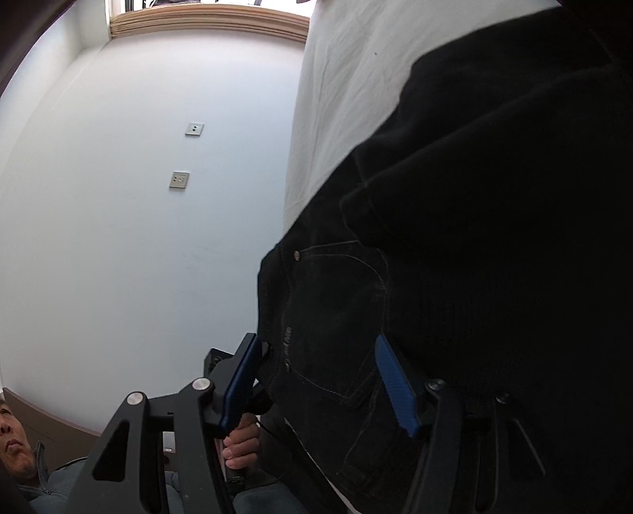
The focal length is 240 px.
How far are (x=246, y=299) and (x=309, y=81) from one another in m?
0.839

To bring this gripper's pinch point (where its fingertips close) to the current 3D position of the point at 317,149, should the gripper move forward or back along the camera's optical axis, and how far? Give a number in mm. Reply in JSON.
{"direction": "forward", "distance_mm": 124}

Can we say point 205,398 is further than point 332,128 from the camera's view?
No

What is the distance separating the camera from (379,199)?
93mm

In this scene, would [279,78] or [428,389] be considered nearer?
[428,389]

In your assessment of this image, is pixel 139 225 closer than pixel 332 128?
No

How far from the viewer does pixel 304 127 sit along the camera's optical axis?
1.013 feet

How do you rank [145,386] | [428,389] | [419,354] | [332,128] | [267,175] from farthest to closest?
1. [267,175]
2. [145,386]
3. [332,128]
4. [419,354]
5. [428,389]

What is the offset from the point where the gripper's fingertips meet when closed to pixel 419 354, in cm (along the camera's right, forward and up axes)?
(4.3, -3.5, 0.1)

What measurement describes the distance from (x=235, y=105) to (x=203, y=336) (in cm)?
121.2

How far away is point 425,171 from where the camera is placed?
0.074 metres

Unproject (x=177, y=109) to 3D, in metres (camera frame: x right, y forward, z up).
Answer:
(-0.753, 0.934, 0.877)

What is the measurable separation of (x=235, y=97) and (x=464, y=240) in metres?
1.518

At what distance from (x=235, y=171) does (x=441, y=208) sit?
113.9cm

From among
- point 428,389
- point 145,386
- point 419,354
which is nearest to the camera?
point 428,389

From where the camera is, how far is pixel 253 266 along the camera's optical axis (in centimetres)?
100.7

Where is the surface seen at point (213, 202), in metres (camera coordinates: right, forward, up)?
(-0.454, 0.973, 0.305)

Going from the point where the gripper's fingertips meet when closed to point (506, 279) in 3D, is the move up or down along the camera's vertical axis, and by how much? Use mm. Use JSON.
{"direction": "up", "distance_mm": 34}

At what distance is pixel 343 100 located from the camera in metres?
0.202

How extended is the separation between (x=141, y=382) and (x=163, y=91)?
60.61 inches

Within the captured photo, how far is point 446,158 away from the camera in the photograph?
67 millimetres

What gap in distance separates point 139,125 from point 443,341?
4.821ft

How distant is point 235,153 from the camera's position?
104.5cm

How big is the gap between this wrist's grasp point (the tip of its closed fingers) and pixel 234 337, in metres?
0.925

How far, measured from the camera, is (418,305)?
97 mm

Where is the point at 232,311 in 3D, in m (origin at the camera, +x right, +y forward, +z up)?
(-0.348, 0.956, -0.162)

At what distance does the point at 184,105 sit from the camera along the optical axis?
0.952 metres
